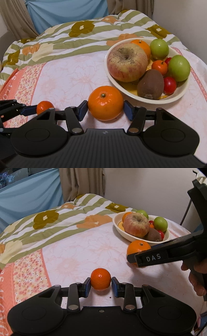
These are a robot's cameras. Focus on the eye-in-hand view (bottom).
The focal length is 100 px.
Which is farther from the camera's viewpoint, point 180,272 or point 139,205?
point 139,205

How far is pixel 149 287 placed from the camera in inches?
3.60

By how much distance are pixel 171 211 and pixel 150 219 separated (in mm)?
668

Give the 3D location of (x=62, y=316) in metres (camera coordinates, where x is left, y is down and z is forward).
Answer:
(0.025, 0.037, 0.049)

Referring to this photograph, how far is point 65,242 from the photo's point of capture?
0.262 metres

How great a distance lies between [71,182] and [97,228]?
1.038 meters

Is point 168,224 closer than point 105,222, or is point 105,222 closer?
point 168,224

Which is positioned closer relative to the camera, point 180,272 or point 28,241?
point 180,272

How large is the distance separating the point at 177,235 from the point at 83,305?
0.431 metres

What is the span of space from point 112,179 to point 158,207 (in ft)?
2.398

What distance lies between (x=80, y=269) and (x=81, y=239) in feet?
0.325

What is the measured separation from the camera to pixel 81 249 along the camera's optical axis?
24.3 cm

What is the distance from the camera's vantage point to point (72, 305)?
63mm

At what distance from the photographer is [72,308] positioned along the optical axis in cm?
6.0

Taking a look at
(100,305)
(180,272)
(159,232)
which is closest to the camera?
(100,305)

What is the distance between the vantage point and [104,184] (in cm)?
114.4

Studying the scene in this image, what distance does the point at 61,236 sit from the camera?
1.867 ft

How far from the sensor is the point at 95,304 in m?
0.154

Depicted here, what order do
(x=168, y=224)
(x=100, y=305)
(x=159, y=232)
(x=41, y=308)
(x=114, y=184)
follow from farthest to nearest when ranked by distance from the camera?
(x=114, y=184), (x=168, y=224), (x=159, y=232), (x=100, y=305), (x=41, y=308)

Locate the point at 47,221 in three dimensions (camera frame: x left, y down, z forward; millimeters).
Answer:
(455, -300, 672)

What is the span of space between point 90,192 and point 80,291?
1471 mm

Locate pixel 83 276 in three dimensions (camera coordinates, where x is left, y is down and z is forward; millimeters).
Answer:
(37, 38, 191)

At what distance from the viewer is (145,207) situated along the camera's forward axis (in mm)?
907
